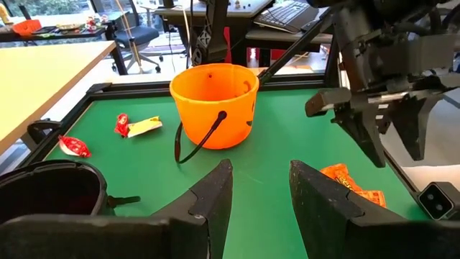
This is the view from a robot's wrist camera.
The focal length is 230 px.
### A cursor meant for the red candy at pixel (72, 146) was placed on the yellow packet at pixel (149, 124) by mistake. Which direction, as seen in this photo, corrects it: left or right?
left

### If the arm must approach the yellow packet at pixel (149, 124) from the side without crossing over the red candy at pixel (72, 146) in the image, should it come from the right or left?
right

### Rotate this image 180 degrees: would the yellow packet at pixel (149, 124) then appear higher than the orange packet at pixel (374, 195)?
no

### To set a cup down right next to the orange packet at pixel (374, 195), which side of the image should it go on, left or right?
right

### If you moved straight from the lens to each object at the same pace, which trip, to the yellow packet at pixel (149, 124) or the orange packet at pixel (374, 195), would be slower?
the yellow packet

